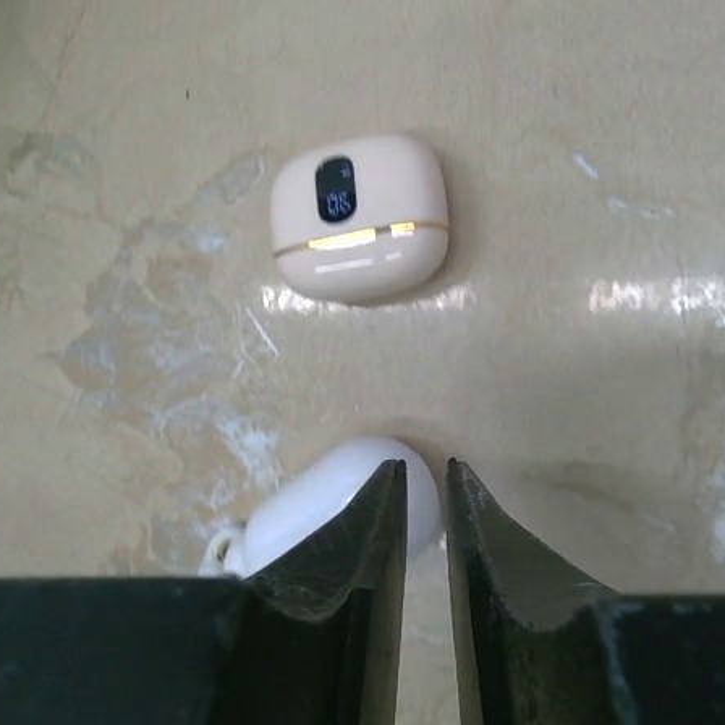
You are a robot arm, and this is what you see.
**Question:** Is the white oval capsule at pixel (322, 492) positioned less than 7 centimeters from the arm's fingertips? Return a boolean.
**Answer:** True

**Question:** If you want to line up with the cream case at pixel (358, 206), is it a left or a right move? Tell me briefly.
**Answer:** Left, no doubt.

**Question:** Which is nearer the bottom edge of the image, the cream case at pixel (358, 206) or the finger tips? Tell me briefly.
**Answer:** The finger tips are closer to the bottom edge than the cream case at pixel (358, 206).

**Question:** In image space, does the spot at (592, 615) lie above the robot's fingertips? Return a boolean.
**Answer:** False.

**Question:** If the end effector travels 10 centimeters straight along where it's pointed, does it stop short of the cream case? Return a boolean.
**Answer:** False

